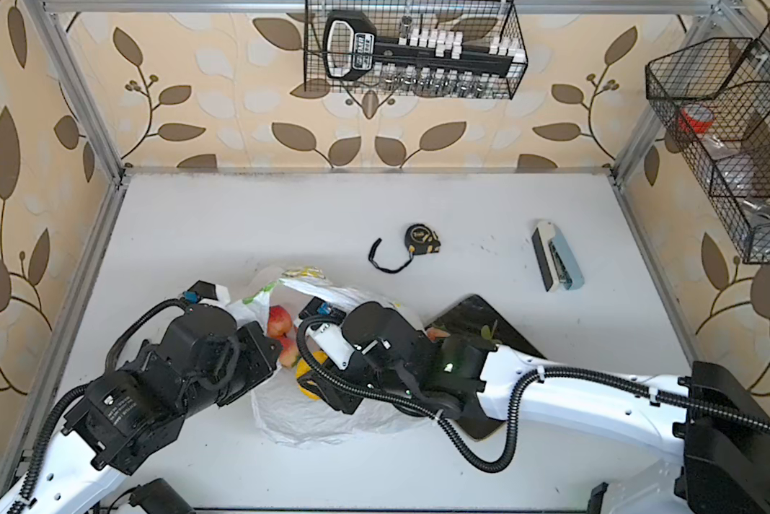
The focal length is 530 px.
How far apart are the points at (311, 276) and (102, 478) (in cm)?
33.8
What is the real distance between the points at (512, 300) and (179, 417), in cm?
69.1
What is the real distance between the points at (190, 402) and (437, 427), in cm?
25.5
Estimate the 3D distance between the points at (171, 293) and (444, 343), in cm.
33.3
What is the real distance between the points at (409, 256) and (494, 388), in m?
0.55
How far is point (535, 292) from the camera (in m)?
1.02
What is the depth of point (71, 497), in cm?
44.8
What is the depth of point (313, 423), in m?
0.80
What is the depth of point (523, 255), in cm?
108.3
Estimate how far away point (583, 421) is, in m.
0.49
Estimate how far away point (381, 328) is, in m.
0.57
